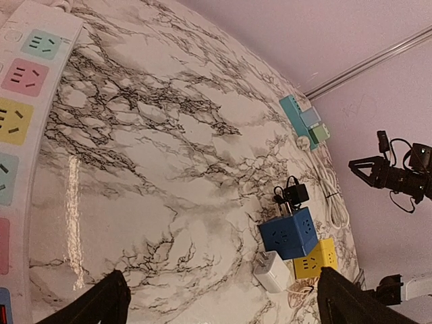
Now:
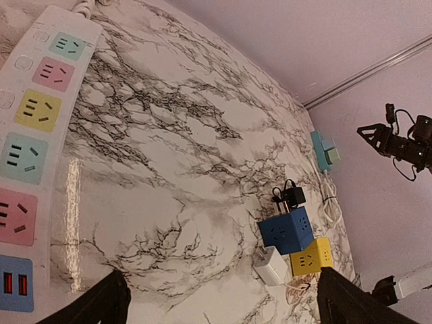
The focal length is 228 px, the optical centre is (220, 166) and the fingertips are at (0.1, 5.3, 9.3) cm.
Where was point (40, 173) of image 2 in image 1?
[11, 193]
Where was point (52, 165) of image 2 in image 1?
[24, 182]
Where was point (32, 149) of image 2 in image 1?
[2, 166]
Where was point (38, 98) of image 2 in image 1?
[8, 107]
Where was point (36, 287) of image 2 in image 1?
[16, 317]
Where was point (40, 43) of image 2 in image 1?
[11, 44]
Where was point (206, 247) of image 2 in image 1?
[201, 257]
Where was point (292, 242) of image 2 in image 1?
[295, 247]
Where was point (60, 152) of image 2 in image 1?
[33, 166]
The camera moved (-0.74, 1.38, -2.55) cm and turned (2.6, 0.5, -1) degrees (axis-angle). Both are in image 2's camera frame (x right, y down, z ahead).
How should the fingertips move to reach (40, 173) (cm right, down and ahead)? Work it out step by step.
Same point in image 1: (11, 193)
Lens distortion: too large to triangulate
Depth by eye ≈ 12.4 cm
Right of the camera ≈ -12.4 cm
Down from the camera ≈ 0.5 cm
Offset = (right, down, depth) - fingertips = (-12.4, 0.5, 12.4) - (0.1, 5.3, 9.3) = (-12.5, -4.8, 3.1) cm
Would closing now pinch that exact spot? no
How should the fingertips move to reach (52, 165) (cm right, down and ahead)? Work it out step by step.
Same point in image 1: (24, 182)
Lens distortion: too large to triangulate
Depth by eye ≈ 13.3 cm
Right of the camera ≈ -12.0 cm
Down from the camera ≈ -0.1 cm
Offset = (right, down, depth) - fingertips = (-12.0, -0.1, 13.3) - (0.1, 5.3, 9.3) = (-12.1, -5.4, 4.0) cm
Would closing now pinch that exact spot? no
